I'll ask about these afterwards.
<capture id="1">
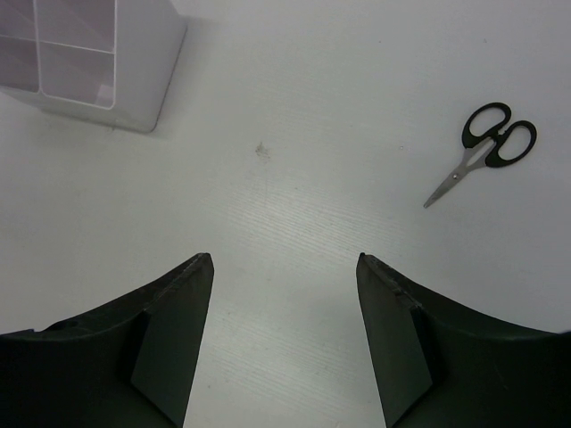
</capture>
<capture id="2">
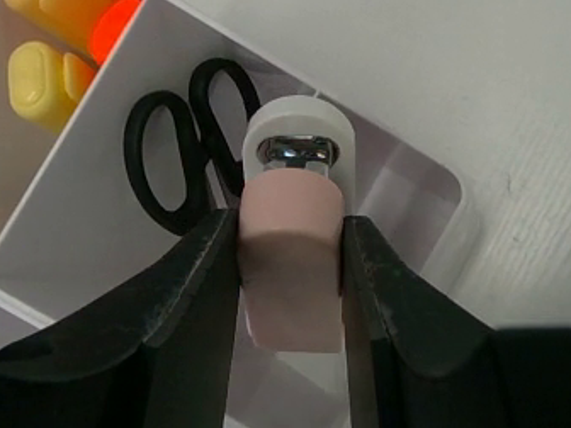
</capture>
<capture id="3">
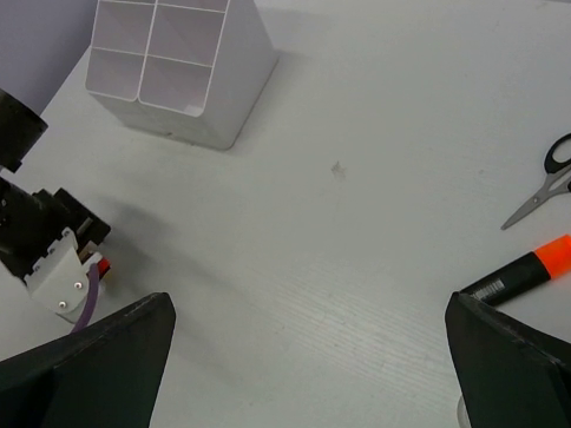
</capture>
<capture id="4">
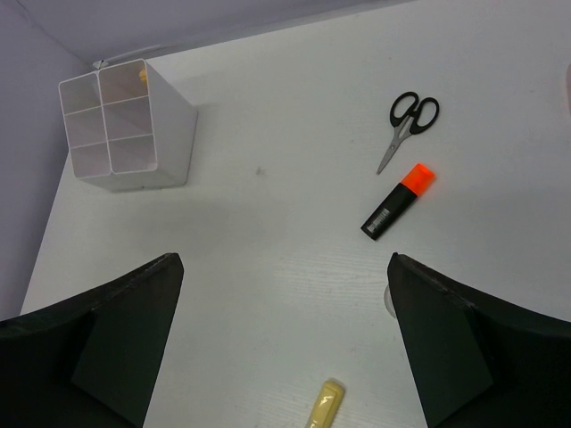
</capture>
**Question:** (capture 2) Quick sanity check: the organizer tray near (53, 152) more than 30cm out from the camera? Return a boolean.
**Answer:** false

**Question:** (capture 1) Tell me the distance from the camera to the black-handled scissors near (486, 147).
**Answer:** Somewhere near 32.3cm.

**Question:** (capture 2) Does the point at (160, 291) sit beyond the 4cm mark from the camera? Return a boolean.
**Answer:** true

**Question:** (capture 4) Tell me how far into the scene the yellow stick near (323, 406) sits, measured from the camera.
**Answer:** Depth: 38.7cm.

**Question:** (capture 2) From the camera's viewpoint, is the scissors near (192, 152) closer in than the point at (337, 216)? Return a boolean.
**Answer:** false

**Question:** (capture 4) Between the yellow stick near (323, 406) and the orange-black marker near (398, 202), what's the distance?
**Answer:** Estimated: 24.6cm.

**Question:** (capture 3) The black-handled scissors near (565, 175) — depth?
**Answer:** Roughly 40.1cm.

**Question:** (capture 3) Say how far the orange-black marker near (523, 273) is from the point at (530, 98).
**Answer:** About 18.6cm.

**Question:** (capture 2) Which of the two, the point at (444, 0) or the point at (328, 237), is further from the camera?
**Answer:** The point at (444, 0) is more distant.

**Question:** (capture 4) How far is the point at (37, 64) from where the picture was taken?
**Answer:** Roughly 71.5cm.

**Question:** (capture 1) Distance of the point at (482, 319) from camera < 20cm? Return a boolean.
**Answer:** true

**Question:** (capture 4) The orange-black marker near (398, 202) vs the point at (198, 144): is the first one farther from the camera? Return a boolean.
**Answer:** false

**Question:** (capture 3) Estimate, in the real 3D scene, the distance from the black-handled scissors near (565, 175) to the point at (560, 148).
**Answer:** Close to 2.7cm.

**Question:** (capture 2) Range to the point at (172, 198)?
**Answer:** Approximately 21.7cm.

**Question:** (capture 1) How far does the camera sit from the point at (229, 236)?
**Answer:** Approximately 37.1cm.

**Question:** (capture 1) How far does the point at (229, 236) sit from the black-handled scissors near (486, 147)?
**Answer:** Around 26.4cm.

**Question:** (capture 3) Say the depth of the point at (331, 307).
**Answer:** 42.5cm.

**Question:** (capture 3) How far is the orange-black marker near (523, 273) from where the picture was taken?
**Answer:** Maybe 36.5cm.

